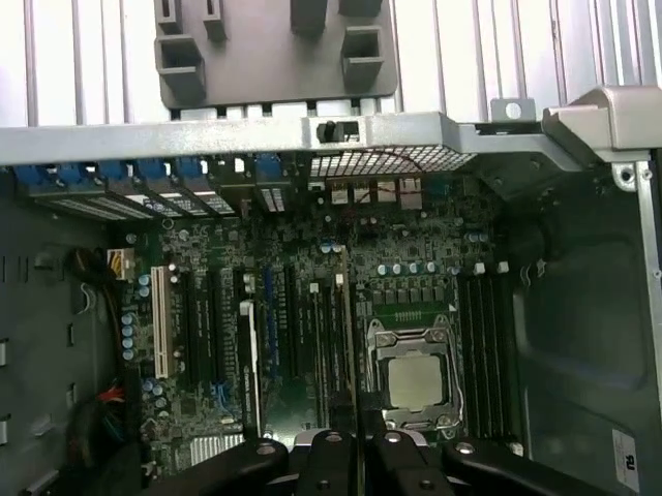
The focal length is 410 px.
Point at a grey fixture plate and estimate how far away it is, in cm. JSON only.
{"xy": [265, 64], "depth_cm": 35.8}
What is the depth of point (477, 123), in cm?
21.4
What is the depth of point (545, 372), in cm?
30.9
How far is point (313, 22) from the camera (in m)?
0.353
